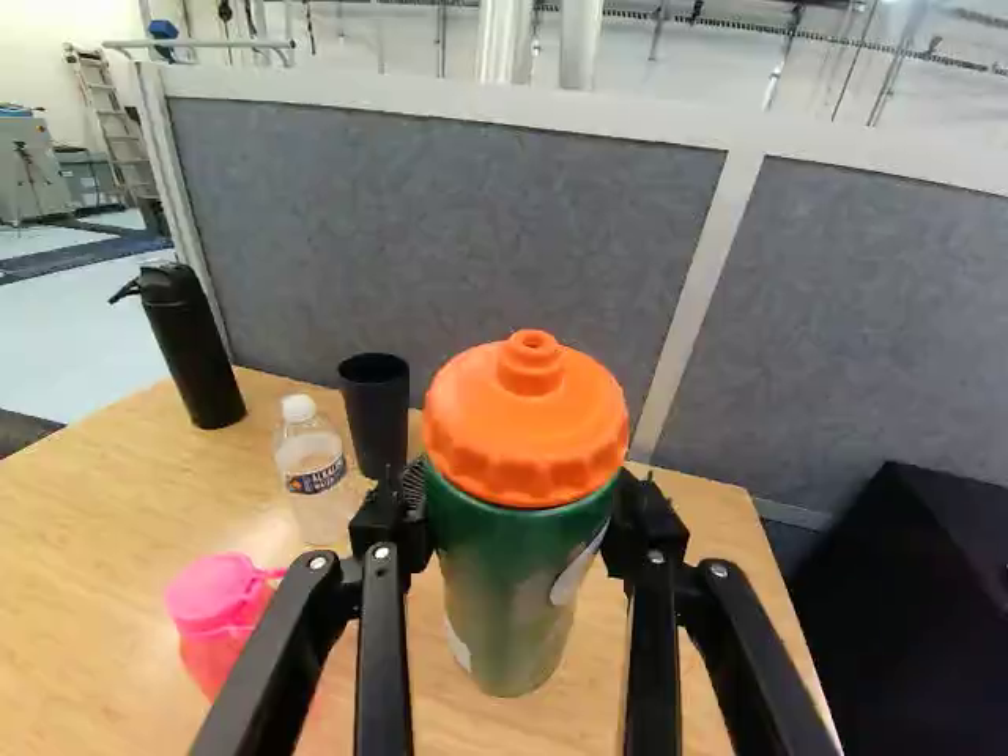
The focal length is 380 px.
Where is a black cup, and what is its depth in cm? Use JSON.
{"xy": [375, 413], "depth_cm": 47.8}
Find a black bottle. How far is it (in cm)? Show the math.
Position in the image: (194, 352)
Opposite edges: (140, 270), (241, 419)
Size in the image = sqrt((241 - 140)**2 + (419 - 270)**2) = 180 px
Actual size ~ 24.7 cm
Distance = focal length * actual size / size in the image = 380 * 24.7 / 180 = 52.1 cm
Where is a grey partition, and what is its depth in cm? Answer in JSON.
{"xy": [440, 238], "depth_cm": 57.0}
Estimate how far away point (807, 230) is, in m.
0.46
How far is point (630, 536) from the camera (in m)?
0.13
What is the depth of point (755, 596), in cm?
11.1
